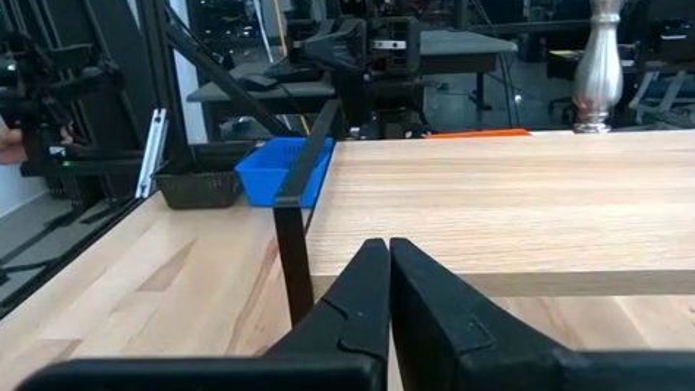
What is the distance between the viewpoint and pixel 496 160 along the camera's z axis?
1.040ft

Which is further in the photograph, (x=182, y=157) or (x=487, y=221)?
(x=182, y=157)

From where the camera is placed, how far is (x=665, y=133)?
349mm

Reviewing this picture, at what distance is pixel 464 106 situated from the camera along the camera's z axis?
3439mm

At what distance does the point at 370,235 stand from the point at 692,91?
3800 millimetres

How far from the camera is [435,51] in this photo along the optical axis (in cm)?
114.2

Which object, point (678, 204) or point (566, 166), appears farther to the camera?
point (566, 166)

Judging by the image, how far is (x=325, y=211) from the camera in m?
0.25

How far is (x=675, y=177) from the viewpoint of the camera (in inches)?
10.75

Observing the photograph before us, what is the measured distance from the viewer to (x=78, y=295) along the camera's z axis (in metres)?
0.47

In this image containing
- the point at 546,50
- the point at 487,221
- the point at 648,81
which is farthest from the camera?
the point at 546,50

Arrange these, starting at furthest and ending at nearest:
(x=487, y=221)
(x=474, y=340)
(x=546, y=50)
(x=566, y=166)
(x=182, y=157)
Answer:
(x=546, y=50), (x=182, y=157), (x=566, y=166), (x=487, y=221), (x=474, y=340)

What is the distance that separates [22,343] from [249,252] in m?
0.22

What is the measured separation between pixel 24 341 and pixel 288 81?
0.94 m

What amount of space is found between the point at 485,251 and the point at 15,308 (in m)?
0.46

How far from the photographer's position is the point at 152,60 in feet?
2.44

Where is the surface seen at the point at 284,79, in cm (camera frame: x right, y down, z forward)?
(-16.3, -30.1, 123.1)

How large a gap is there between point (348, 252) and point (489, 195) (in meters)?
0.10

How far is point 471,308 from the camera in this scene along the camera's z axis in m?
0.07

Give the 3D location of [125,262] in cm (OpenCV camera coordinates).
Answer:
(-24.5, 7.4, 52.7)

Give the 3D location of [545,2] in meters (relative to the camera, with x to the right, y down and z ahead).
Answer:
(1.432, -1.401, 3.387)

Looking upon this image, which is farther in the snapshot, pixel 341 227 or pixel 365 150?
pixel 365 150
